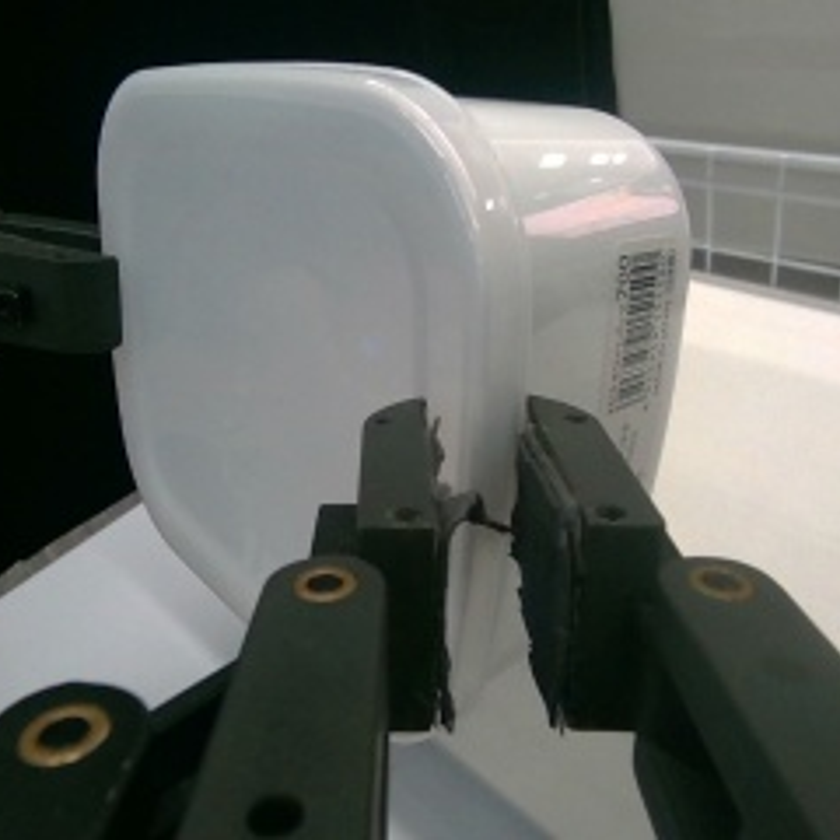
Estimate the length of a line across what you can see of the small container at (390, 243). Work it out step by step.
Physical size: about 14.2 cm
Edges: (117, 350), (685, 294)
Size in the image = sqrt((685 - 117)^2 + (350 - 294)^2) = 571 px
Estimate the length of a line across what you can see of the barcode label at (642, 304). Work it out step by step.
Physical size: about 3.3 cm
Edges: (634, 403), (648, 249)
Size in the image = sqrt((648 - 634)^2 + (403 - 249)^2) = 155 px
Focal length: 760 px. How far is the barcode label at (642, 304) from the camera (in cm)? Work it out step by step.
Depth = focal length * physical size / size in the image = 760 * 3.3 / 155 = 16.2 cm
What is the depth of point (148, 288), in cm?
18.6
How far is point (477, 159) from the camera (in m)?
0.10
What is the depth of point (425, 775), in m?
0.37
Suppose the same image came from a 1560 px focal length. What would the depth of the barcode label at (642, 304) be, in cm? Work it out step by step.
Depth = focal length * physical size / size in the image = 1560 * 3.3 / 155 = 33.2 cm
